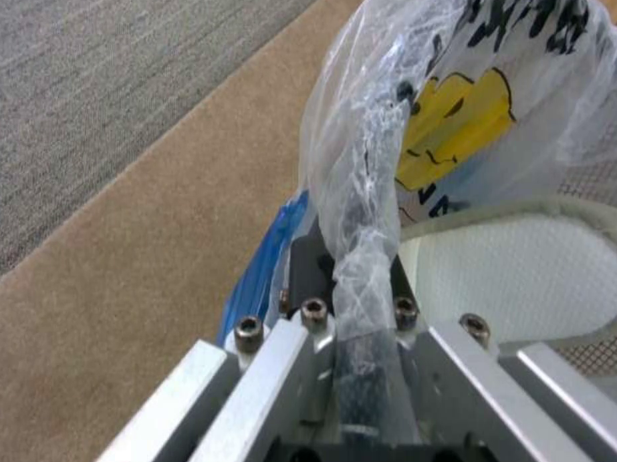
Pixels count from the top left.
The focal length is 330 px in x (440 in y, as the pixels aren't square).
Tell me the distance from the viewpoint to the spot at pixel (65, 290). Answer: 0.407 m
Say how much deeper the spot at pixel (120, 391) sits than the spot at pixel (187, 405). Answer: 0.308 m
Where along the depth axis is the spot at pixel (503, 155), counting from the camera? Answer: 0.186 m
I want to know how far the spot at pixel (102, 306) is from the camera. Answer: 0.411 m
Camera distance of the spot at pixel (367, 23)? Answer: 0.125 m
dist the spot at pixel (187, 405) to the spot at pixel (503, 155)? Answer: 0.188 m
Kindly provide the distance between the spot at pixel (120, 391) and the spot at pixel (102, 306). Answer: 0.086 m
Guess how far the spot at pixel (98, 444) is from the lens. Answer: 0.354 m
